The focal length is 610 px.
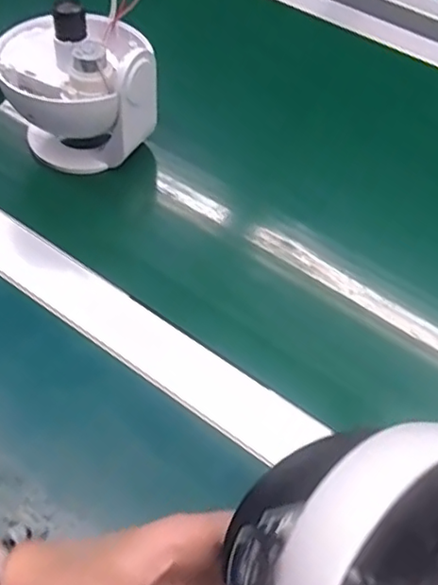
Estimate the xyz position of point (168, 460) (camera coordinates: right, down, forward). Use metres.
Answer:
(-0.030, 0.098, 0.356)

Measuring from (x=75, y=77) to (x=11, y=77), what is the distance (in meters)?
0.06

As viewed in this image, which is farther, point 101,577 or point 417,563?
point 417,563

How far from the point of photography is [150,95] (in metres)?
0.46

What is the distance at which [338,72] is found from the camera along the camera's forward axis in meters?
0.54

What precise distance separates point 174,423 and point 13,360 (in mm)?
109

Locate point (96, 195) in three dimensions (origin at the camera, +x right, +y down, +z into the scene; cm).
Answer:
(-11.0, -8.7, 54.3)

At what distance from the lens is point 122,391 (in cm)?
37.0

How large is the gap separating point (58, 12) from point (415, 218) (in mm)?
358

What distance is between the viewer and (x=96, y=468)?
347 millimetres

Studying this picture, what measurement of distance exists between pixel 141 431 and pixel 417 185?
0.36m

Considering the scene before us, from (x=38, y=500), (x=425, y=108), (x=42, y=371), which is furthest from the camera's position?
(x=425, y=108)

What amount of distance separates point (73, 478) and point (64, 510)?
0.02 meters

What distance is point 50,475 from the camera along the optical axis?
1.114ft

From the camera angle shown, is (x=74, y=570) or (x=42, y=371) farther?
(x=42, y=371)

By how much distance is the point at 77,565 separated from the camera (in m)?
0.24

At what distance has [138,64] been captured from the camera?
428mm

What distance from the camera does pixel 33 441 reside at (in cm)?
35.0

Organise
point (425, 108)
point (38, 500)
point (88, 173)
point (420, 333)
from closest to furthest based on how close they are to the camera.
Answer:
point (38, 500), point (420, 333), point (88, 173), point (425, 108)

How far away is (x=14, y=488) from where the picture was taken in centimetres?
33.5

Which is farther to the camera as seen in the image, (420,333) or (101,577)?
(420,333)

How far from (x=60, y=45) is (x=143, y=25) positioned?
7.4 cm

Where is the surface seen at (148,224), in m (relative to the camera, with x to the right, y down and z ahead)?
(-0.066, -0.063, 0.566)
